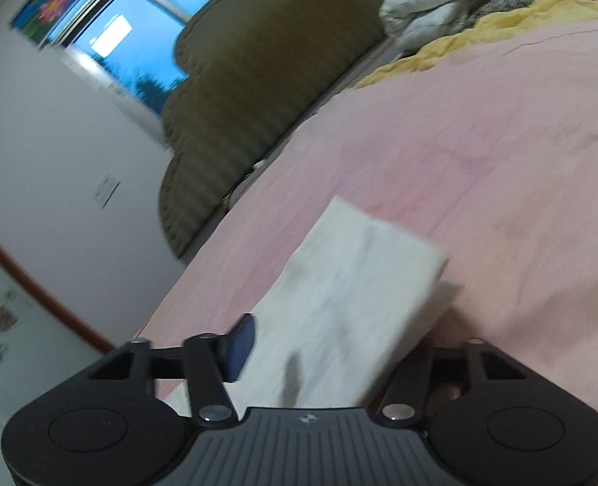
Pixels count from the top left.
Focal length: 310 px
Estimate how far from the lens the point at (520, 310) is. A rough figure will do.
I'd say 0.09 metres.
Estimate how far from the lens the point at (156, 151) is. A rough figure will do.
I'd say 1.29 metres.
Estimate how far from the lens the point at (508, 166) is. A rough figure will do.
I'd say 0.13 metres.
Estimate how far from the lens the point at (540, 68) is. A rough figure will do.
I'd say 0.15 metres.
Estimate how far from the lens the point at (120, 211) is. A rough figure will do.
I'd say 1.33 metres.
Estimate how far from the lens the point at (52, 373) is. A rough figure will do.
I'd say 1.09 metres.
